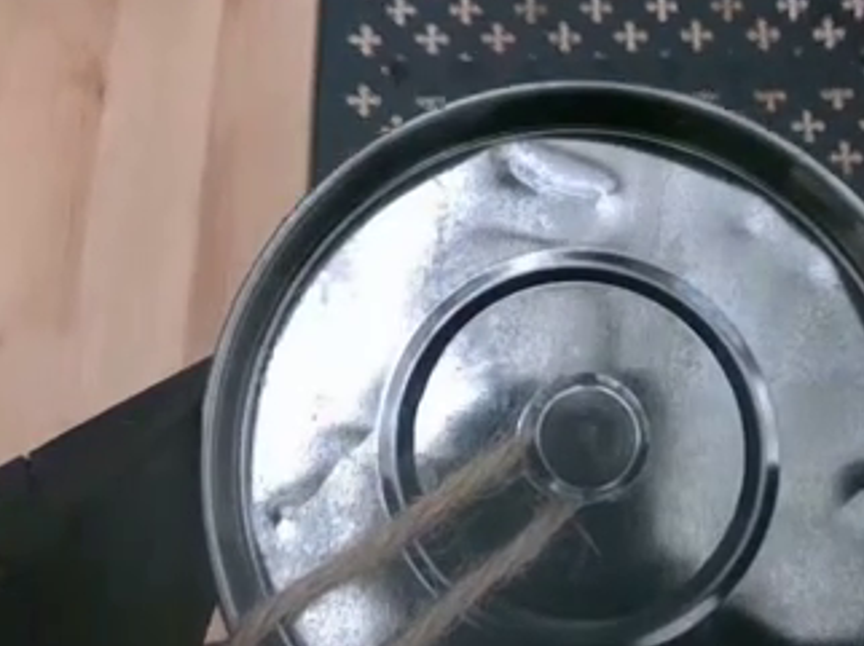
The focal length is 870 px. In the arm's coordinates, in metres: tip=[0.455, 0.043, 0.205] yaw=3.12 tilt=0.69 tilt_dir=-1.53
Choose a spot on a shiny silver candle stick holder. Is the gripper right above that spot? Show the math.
Shiny silver candle stick holder: pixel (586, 416)
Where the gripper would land: (565, 380)
Error right in the image ≈ 0.001 m
Error up in the image ≈ -0.006 m
Image right, in the arm's axes = (cos(yaw), sin(yaw)) = (cos(3.12), sin(3.12)) = (-1.000, 0.022)
Image up, in the arm's axes = (-sin(yaw), cos(yaw)) = (-0.022, -1.000)
Move = error right * image right + error up * image up = 0.001 * (-1.000, 0.022) + (-0.006) * (-0.022, -1.000) = (-0.001, 0.006) m
New position = tip + move = (0.455, 0.043) + (-0.001, 0.006) = (0.454, 0.049) m
Length of the move = sqrt((-0.001)^2 + 0.006^2) = 0.006 m
Lined up (within 0.02 m)? 0.006 < 0.02, so yes
